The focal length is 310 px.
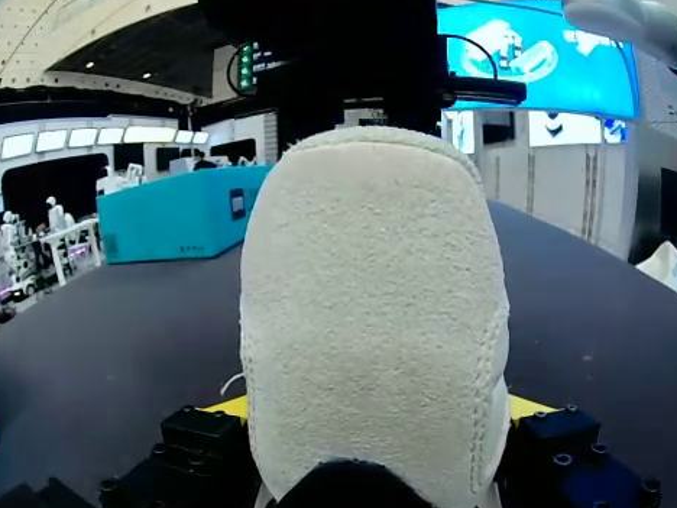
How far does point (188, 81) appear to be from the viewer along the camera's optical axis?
18.133ft

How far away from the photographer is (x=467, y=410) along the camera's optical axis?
0.048 metres

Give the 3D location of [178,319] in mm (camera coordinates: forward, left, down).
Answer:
(262, 156, 59)

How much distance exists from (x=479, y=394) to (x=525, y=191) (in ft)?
16.741

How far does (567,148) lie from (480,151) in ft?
5.936

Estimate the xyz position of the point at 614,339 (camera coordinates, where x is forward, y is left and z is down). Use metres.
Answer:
(0.157, -0.210, 0.063)

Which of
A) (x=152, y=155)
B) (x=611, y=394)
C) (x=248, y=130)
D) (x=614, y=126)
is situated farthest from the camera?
(x=248, y=130)

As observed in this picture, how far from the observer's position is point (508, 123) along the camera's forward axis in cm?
413.2

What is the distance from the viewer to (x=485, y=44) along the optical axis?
115.7 cm

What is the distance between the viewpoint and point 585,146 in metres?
2.679

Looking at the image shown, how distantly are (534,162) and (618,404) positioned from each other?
484.1 cm

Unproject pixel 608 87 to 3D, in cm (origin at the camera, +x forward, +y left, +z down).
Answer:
(81.0, -115.5, -80.0)

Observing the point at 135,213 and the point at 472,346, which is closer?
the point at 472,346

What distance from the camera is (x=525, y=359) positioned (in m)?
0.162

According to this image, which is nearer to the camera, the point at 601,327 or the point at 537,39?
the point at 601,327

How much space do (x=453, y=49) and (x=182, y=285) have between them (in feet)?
5.444

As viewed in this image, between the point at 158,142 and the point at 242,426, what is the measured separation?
699.4 cm

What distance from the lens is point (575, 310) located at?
0.210 m

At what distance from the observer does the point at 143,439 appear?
12.0cm

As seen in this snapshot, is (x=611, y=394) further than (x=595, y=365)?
No

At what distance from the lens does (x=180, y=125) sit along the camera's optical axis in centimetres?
585.5

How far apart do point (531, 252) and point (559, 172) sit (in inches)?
162.51

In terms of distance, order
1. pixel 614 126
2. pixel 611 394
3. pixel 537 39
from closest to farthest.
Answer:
pixel 611 394
pixel 537 39
pixel 614 126
